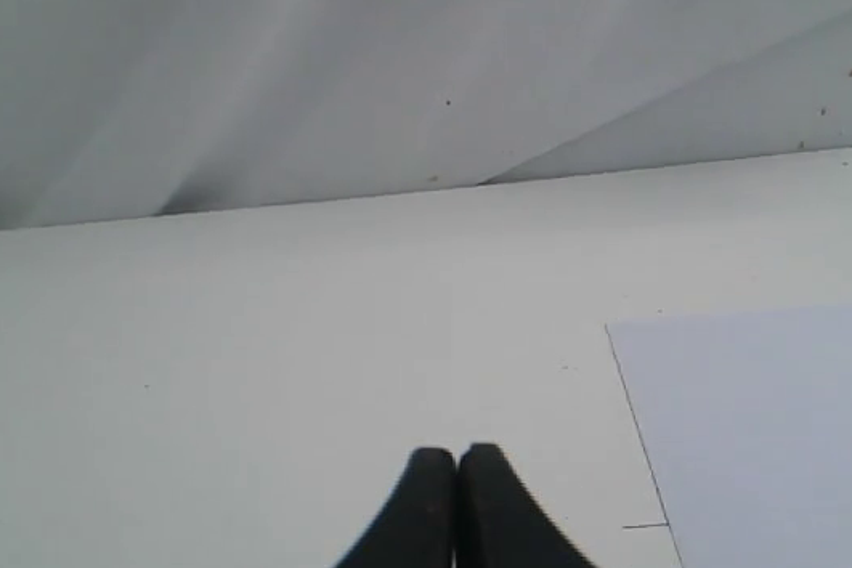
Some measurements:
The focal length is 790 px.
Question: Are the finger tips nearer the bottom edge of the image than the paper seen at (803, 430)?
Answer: Yes

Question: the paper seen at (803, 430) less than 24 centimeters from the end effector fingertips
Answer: No

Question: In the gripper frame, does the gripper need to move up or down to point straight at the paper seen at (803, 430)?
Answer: Down

